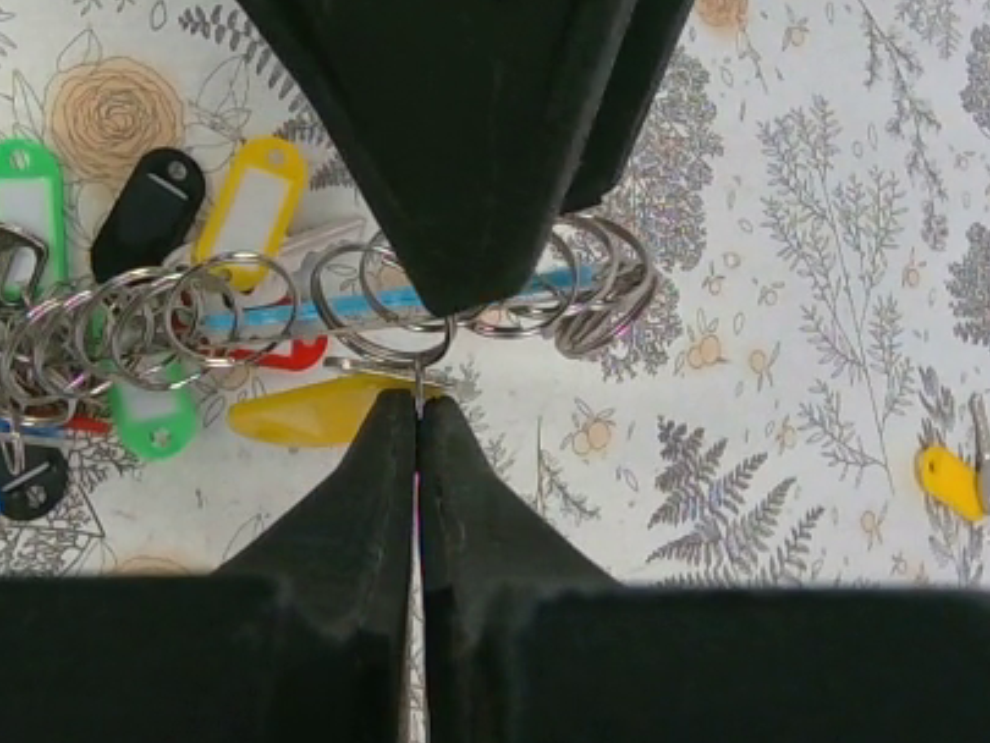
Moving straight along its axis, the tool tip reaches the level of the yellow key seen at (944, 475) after 121 millimeters.
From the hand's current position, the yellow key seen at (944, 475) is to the right.
